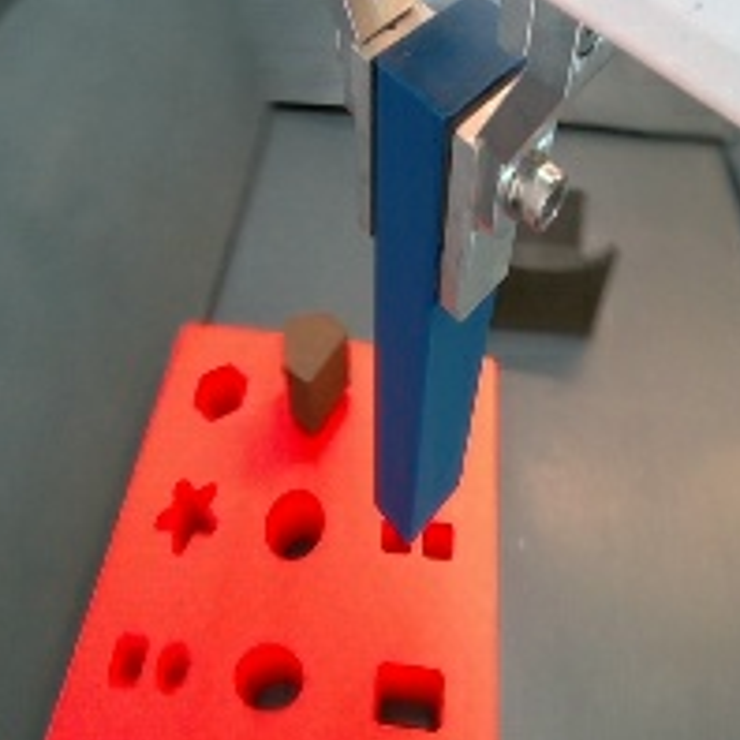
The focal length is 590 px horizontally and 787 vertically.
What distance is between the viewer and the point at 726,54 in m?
0.063

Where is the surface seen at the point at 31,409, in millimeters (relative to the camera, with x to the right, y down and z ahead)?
(-212, 18, 373)

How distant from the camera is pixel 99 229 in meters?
0.443

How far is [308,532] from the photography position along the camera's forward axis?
39.0 cm

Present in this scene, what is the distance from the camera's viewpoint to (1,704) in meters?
0.320

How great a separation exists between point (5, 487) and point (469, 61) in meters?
0.342

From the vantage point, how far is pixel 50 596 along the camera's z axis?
1.154 ft

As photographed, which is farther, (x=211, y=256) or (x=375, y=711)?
(x=211, y=256)

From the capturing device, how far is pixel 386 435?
0.651ft

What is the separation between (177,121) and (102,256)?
142 millimetres

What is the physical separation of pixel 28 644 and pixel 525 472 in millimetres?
327

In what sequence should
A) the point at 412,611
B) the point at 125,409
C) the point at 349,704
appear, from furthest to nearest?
the point at 125,409 > the point at 412,611 > the point at 349,704

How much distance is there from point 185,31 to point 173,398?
0.310 metres

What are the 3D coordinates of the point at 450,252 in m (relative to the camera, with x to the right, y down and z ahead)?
(0.018, -0.020, 0.131)

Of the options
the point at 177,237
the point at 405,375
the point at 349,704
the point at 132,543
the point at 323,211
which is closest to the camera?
the point at 405,375

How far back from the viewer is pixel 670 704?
1.152 ft

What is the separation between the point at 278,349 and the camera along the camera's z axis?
0.425 m

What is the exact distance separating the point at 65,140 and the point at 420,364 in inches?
15.37

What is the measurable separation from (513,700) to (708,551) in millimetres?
164

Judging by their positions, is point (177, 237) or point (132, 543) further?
point (177, 237)

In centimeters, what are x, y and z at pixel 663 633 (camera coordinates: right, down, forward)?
(19.0, 12.8, 37.2)

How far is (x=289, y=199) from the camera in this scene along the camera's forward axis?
582 mm

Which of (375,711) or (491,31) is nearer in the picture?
(491,31)
